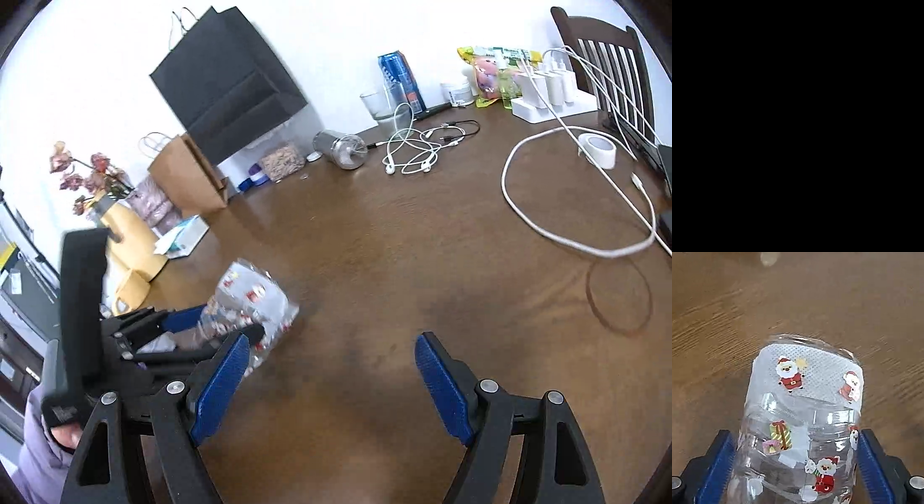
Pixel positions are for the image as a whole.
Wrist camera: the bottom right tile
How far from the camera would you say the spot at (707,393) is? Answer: 19.8 cm.
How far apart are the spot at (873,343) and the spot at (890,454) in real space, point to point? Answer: 9.7 cm.
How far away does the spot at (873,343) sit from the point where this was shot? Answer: 21.1 cm.
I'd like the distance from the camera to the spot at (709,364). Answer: 21.4 cm.
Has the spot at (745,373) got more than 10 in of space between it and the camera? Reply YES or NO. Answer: NO.
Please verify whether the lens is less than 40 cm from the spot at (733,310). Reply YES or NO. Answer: YES.
